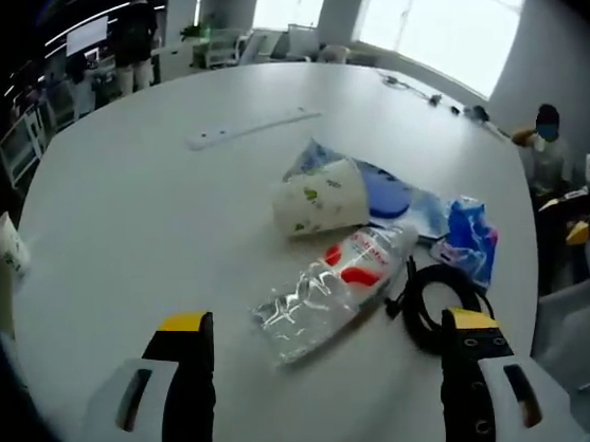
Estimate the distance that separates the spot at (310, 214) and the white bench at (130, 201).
243 millimetres
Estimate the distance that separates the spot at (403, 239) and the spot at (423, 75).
2478 millimetres
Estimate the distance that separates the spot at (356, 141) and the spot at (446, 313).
367 millimetres
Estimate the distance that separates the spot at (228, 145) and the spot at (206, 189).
109 millimetres
